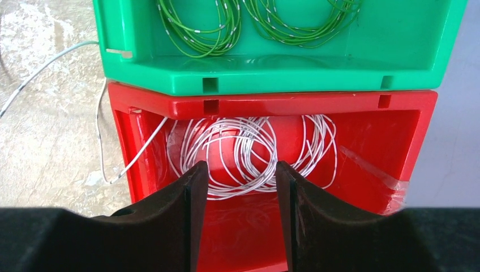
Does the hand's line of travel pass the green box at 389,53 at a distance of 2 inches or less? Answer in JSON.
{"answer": false}
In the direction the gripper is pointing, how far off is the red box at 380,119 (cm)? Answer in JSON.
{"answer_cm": 2.9}
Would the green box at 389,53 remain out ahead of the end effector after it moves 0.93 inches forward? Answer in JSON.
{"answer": true}
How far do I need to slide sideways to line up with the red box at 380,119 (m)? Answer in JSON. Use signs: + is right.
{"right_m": 0.091}
